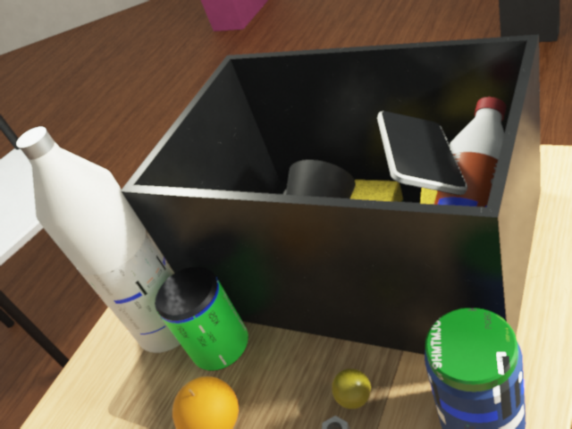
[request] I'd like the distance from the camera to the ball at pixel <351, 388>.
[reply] Roughly 23.1 in
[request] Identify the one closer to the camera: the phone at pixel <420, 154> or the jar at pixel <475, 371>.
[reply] The jar
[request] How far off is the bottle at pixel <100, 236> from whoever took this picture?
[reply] Roughly 24.0 in
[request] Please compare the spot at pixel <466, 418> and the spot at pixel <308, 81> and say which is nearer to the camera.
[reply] The spot at pixel <466, 418>
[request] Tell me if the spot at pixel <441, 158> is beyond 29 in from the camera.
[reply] Nope
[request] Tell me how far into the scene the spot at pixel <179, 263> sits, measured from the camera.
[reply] Roughly 27.2 in
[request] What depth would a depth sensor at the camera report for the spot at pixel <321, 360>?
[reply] Roughly 26.1 in
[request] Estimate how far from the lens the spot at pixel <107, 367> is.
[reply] Roughly 29.5 in
